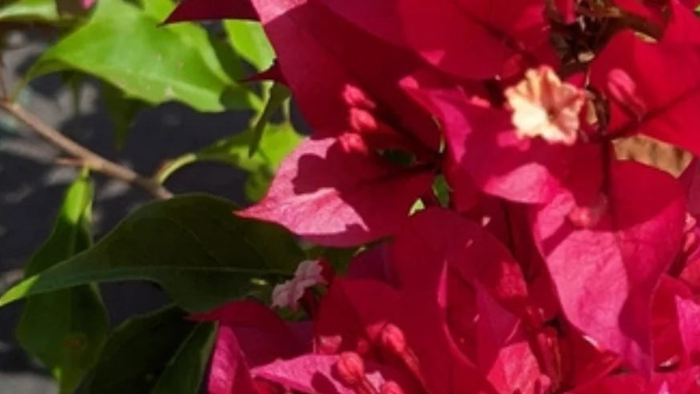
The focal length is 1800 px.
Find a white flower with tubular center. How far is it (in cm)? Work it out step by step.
Pixel: (546, 107)
Edge pixels: (515, 85), (578, 130)
Size in the image = sqrt((578 - 515)^2 + (130 - 85)^2) = 77 px
Actual size: about 1.5 cm
Depth = focal length * actual size / size in the image = 1800 * 1.5 / 77 = 35.1 cm
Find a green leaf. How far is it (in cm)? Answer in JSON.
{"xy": [178, 255], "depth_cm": 48.1}
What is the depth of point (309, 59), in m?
0.378
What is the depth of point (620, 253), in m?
0.354
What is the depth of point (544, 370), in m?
0.393
